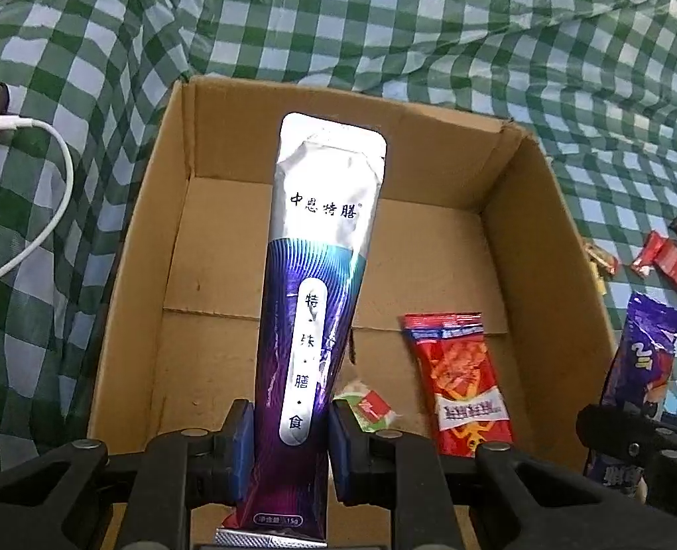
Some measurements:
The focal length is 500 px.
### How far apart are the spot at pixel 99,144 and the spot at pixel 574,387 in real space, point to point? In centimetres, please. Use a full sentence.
The real-world distance between the spot at pixel 99,144 and the spot at pixel 574,387 is approximately 38.8 centimetres.

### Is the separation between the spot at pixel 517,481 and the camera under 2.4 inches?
No.

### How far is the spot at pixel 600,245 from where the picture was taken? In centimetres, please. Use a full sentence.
Relative to the camera, the spot at pixel 600,245 sits at a depth of 49.4 centimetres.

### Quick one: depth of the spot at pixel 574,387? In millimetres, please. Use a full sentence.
From the viewpoint of this photo, the spot at pixel 574,387 is 288 millimetres away.

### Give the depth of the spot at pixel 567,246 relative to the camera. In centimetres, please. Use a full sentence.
The camera sees the spot at pixel 567,246 at a depth of 31.5 centimetres.

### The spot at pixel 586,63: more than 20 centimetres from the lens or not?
Yes.

